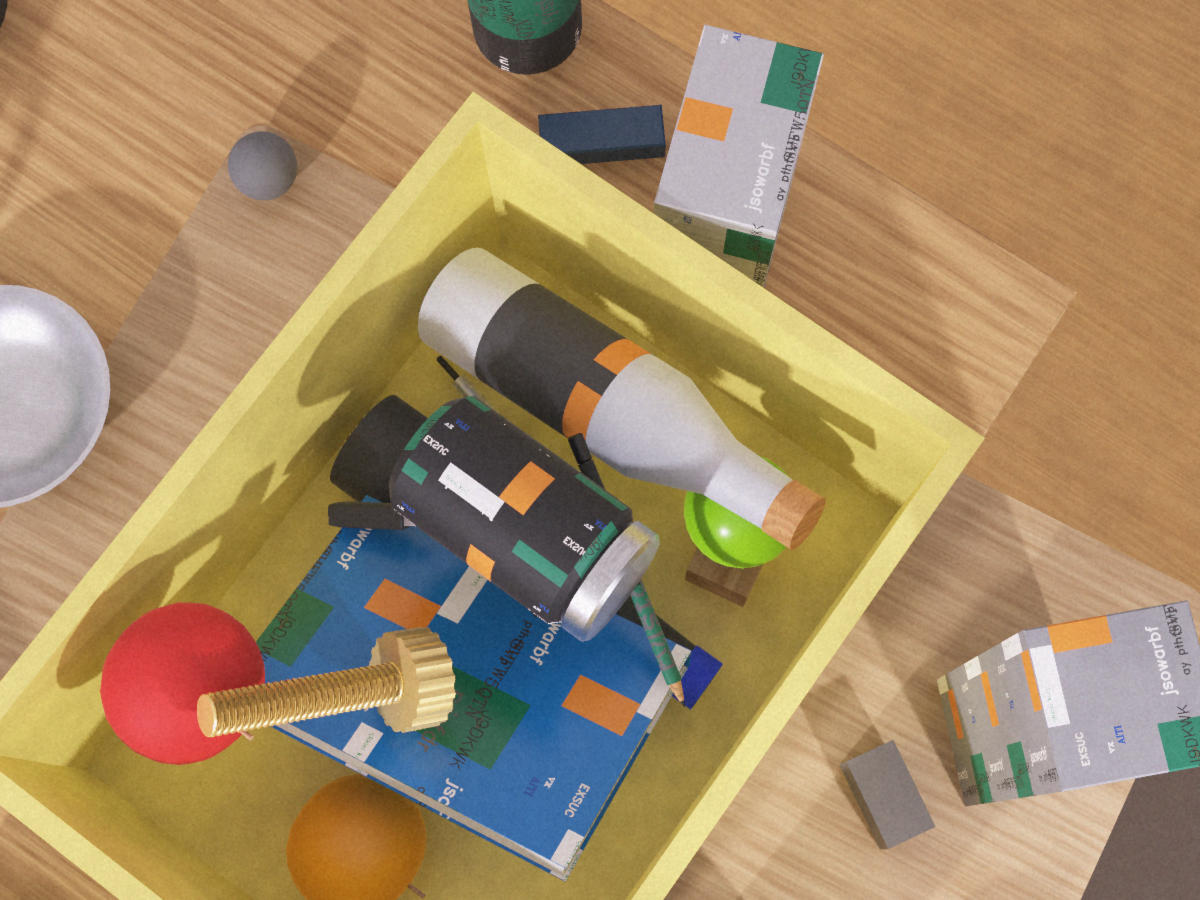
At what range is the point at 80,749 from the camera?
0.908 metres

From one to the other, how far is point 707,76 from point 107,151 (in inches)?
15.30

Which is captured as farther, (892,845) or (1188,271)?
(1188,271)

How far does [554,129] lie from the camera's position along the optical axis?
100.7 centimetres

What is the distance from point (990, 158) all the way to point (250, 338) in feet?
4.026

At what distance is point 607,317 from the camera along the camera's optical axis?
99.6 centimetres

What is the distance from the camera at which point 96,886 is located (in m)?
0.929

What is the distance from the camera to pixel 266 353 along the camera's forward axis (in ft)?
2.687

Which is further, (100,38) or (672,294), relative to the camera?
(100,38)

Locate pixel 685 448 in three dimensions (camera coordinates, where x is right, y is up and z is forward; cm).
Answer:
(4.2, 0.1, 84.9)

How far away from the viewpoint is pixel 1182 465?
191.1 cm

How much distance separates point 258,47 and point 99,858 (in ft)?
1.666

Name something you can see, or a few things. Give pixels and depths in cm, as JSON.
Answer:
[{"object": "bottle", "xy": [603, 392], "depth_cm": 85.8}, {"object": "block", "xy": [887, 795], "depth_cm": 90.3}]

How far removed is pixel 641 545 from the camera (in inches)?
31.25

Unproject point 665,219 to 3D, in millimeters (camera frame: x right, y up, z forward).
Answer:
(33, 115, 857)

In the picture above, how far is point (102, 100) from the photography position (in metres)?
1.036

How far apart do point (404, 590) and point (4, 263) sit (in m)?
0.336

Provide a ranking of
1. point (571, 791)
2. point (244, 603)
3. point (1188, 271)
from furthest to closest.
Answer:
point (1188, 271)
point (244, 603)
point (571, 791)
